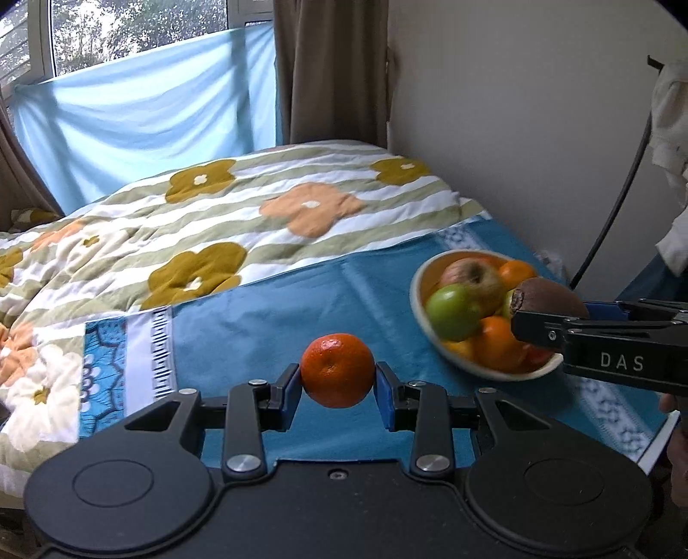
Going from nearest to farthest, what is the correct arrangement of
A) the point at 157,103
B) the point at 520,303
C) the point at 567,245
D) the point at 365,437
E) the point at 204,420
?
the point at 204,420
the point at 520,303
the point at 365,437
the point at 567,245
the point at 157,103

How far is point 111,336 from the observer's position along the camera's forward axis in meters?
0.330

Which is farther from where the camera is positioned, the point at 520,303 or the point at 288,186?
the point at 288,186

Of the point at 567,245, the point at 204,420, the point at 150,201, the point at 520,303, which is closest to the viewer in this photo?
the point at 204,420

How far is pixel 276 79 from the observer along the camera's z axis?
121.5 centimetres

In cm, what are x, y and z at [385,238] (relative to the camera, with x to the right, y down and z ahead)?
(11.9, -15.2, 80.9)

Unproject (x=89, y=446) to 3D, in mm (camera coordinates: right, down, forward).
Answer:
(-60, 36, 54)

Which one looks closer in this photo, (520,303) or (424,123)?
(520,303)

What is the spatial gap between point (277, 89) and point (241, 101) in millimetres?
186

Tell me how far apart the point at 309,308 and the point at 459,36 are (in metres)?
1.157

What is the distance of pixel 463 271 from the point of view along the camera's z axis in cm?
32.3

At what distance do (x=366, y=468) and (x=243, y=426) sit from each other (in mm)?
35

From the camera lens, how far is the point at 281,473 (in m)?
0.060

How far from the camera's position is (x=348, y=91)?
131.1 centimetres

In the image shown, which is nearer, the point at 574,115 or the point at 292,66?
the point at 574,115

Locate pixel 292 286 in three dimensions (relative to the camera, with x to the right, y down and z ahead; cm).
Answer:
(-5.8, -1.5, 40.2)

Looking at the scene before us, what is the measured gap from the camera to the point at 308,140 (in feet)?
4.633

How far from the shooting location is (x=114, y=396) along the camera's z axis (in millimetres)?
276

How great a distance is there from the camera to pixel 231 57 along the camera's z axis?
1.110 metres

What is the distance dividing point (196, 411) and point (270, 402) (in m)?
0.028

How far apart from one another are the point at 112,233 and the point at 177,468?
3.480ft

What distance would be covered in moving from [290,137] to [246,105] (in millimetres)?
288

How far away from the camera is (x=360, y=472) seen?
0.200 feet
